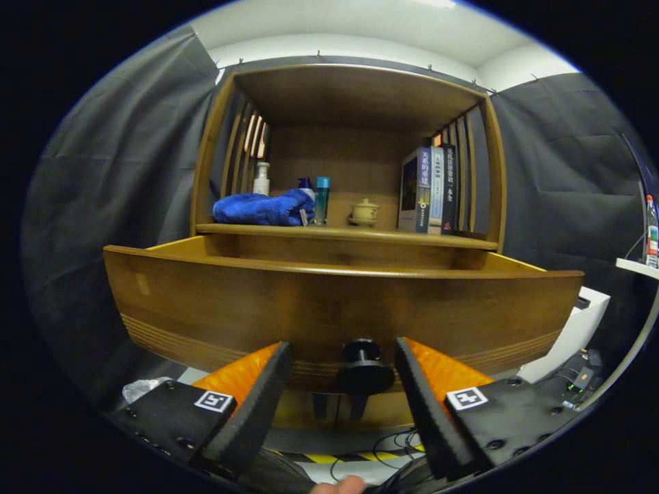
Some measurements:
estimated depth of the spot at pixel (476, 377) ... 7 centimeters
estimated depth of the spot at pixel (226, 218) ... 38 centimeters
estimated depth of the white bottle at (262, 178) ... 57 centimeters
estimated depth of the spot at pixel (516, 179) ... 96 centimeters
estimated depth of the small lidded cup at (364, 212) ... 59 centimeters
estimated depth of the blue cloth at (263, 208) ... 37 centimeters
